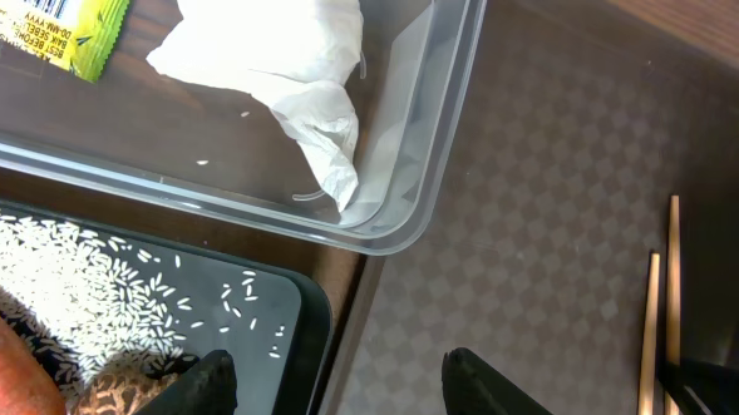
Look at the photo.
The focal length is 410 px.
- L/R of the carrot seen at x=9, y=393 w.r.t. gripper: Left.
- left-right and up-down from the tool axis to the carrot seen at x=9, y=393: 5.7 inches left; 2.8 inches down.
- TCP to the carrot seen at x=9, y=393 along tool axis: 2.2 inches.
